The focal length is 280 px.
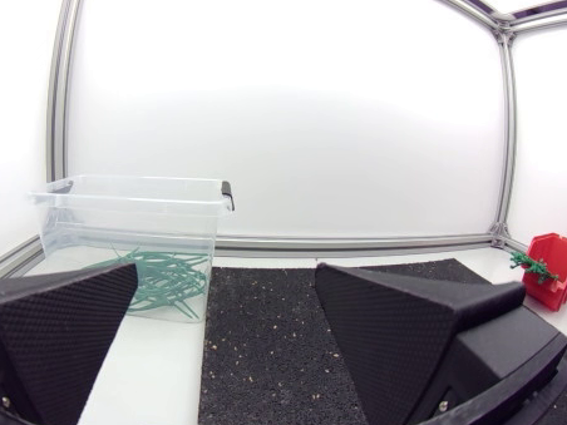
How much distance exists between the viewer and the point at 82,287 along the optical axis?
5.9 centimetres

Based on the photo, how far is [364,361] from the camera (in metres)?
0.078

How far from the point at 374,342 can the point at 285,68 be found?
0.610 meters

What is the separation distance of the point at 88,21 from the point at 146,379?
0.731m

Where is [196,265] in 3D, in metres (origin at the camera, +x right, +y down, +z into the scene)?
(-0.104, 0.065, 0.330)

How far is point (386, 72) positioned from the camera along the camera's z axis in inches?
24.42

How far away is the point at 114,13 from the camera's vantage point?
0.449m

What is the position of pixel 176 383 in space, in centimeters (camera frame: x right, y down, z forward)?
(-10.2, 18.3, 24.6)

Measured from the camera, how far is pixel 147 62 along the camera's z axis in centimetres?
50.4

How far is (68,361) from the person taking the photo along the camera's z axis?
0.168ft

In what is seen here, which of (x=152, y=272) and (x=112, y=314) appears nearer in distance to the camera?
(x=112, y=314)

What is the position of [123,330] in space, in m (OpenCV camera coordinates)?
(-0.198, 0.158, 0.303)

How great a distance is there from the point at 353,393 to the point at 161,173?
1.794 ft

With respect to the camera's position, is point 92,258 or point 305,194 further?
point 305,194

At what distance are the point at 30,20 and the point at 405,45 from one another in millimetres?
879

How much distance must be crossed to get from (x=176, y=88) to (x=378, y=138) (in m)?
0.485

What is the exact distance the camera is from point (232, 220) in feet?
2.076

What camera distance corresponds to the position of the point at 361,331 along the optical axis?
0.265 feet

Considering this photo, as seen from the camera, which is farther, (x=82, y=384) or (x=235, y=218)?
(x=235, y=218)

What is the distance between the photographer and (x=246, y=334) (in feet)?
1.101

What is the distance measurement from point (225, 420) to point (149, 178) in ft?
1.273

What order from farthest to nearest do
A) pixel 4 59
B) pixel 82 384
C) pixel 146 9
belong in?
pixel 146 9, pixel 4 59, pixel 82 384

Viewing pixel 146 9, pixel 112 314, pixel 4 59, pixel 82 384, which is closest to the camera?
pixel 82 384
